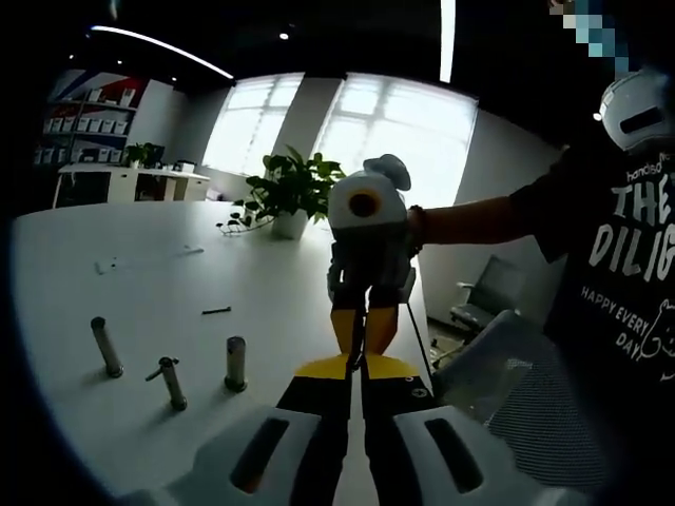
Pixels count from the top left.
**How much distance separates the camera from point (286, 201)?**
Its depth is about 778 mm.

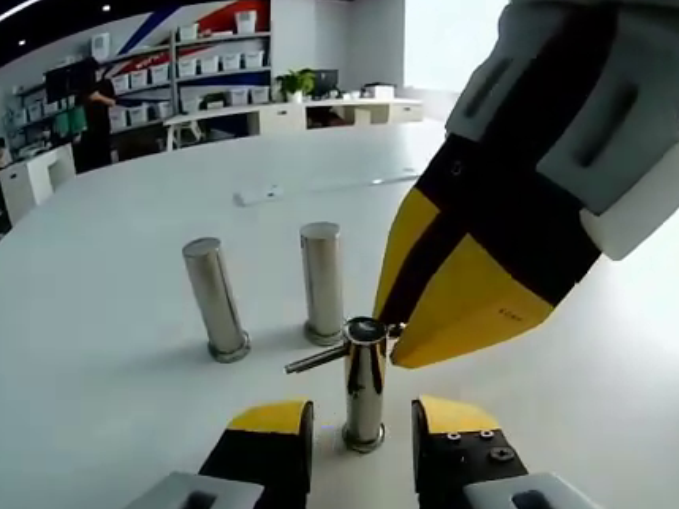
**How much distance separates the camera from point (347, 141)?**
Its depth is about 754 mm.

